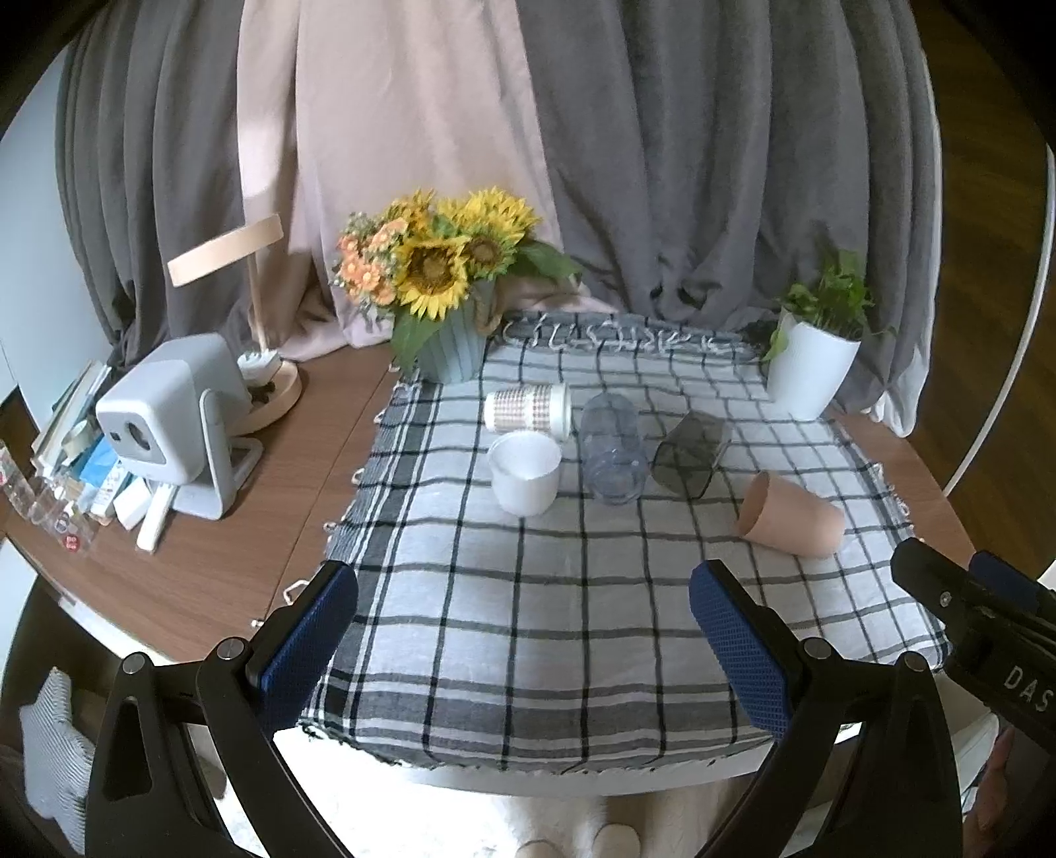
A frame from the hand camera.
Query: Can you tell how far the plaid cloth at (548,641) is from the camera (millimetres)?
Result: 303 mm
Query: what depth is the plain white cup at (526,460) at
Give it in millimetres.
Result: 392 mm
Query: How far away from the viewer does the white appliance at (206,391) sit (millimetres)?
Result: 336 mm
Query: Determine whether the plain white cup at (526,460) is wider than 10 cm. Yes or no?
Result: no
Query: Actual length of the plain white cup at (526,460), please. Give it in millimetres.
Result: 85 mm
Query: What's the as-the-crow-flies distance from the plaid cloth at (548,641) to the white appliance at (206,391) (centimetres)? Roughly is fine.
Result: 42 cm
